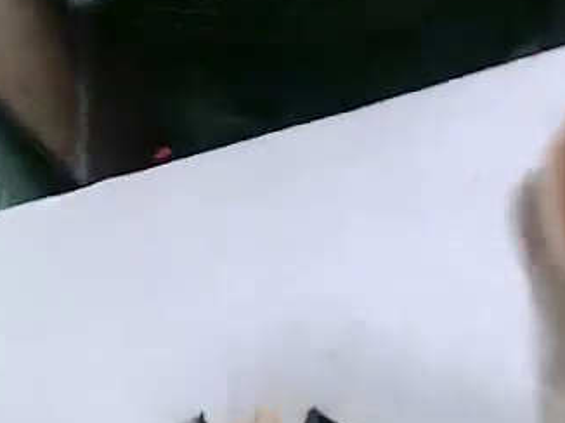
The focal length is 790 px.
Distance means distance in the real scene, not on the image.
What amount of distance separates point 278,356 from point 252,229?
7.7 cm

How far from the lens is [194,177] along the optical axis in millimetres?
431

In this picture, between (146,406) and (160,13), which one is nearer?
(146,406)

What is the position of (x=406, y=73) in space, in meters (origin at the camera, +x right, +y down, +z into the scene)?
(0.110, -0.122, 0.729)

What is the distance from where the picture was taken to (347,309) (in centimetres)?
34.9

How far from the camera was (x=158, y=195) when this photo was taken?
42.8cm

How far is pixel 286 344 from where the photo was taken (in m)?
0.34

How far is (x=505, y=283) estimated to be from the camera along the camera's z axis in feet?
1.12

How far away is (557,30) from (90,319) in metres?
0.52

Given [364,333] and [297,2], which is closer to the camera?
[364,333]

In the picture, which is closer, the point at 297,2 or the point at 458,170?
the point at 458,170

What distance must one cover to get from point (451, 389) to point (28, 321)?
206 millimetres

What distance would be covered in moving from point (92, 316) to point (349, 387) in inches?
5.30

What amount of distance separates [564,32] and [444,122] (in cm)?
37.7

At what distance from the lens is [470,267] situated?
13.74 inches

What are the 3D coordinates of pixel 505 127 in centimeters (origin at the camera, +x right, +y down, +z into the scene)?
(10.6, -4.0, 39.1)

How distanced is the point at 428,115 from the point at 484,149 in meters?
0.04

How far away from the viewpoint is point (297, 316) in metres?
0.35

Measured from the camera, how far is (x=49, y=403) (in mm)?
351

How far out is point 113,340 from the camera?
14.44 inches

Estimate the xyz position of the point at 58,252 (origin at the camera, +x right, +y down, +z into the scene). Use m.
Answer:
(-0.119, 0.021, 0.413)
